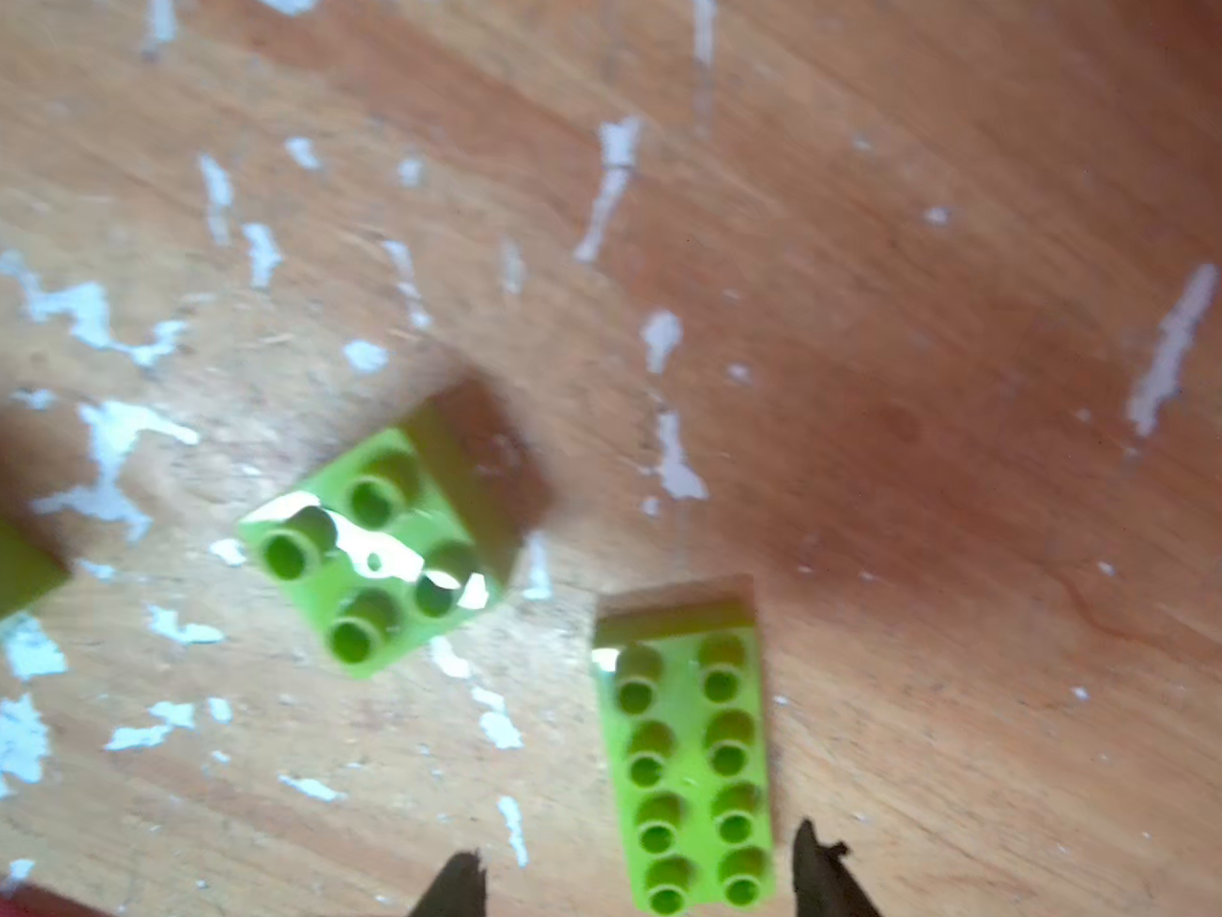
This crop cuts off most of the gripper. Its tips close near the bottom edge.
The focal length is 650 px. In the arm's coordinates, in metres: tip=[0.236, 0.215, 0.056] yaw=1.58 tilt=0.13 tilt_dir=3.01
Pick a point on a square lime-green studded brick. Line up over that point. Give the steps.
Square lime-green studded brick: pixel (379, 545)
Spot straight below the gripper: (644, 743)
Error right in the picture ~ -0.043 m
Error up in the picture ~ 0.041 m
Picture right, in the arm's axes = (cos(yaw), sin(yaw)) = (cos(1.58), sin(1.58)) = (-0.009, 1.000)
Picture up, in the arm's axes = (-sin(yaw), cos(yaw)) = (-1.000, -0.009)
Move = error right * picture right + error up * picture up = -0.043 * (-0.009, 1.000) + 0.041 * (-1.000, -0.009) = (-0.041, -0.043) m
Target = tip + move = (0.236, 0.215) + (-0.041, -0.043) = (0.195, 0.172) m
Distance to move = sqrt((-0.041)**2 + (-0.043)**2) = 0.059 m
Lined up already (within 0.02 m)? 0.059 >= 0.02, so no
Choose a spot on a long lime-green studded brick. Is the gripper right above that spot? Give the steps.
Long lime-green studded brick: pixel (688, 764)
Spot straight below the gripper: (644, 743)
Error right in the picture ~ 0.009 m
Error up in the picture ~ -0.007 m
Picture right, in the arm's axes = (cos(yaw), sin(yaw)) = (cos(1.58), sin(1.58)) = (-0.009, 1.000)
Picture up, in the arm's axes = (-sin(yaw), cos(yaw)) = (-1.000, -0.009)
Move = error right * picture right + error up * picture up = 0.009 * (-0.009, 1.000) + (-0.007) * (-1.000, -0.009) = (0.007, 0.009) m
Target = tip + move = (0.236, 0.215) + (0.007, 0.009) = (0.243, 0.224) m
Distance to move = sqrt(0.007**2 + 0.009**2) = 0.011 m
Lined up (within 0.02 m)? 0.011 < 0.02, so yes
